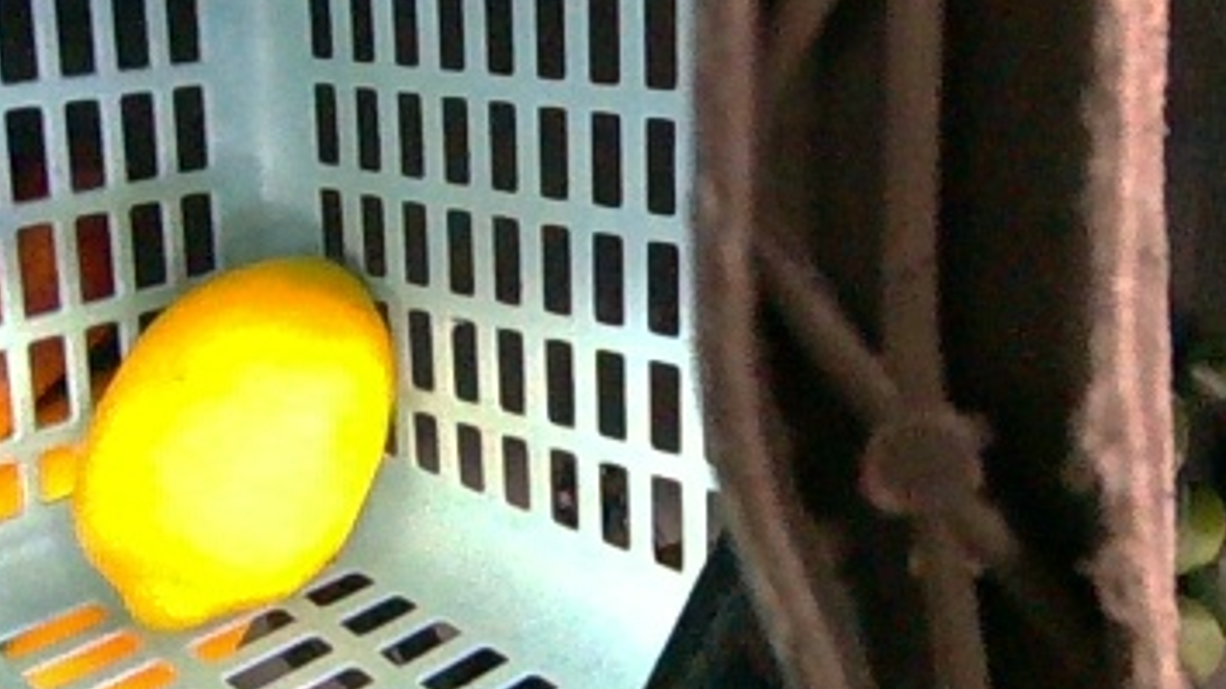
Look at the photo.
[INFO] the lemon width across: 6.2 cm
[INFO] longest side of the lemon: 8.8 cm
[INFO] depth at the lemon: 29.4 cm
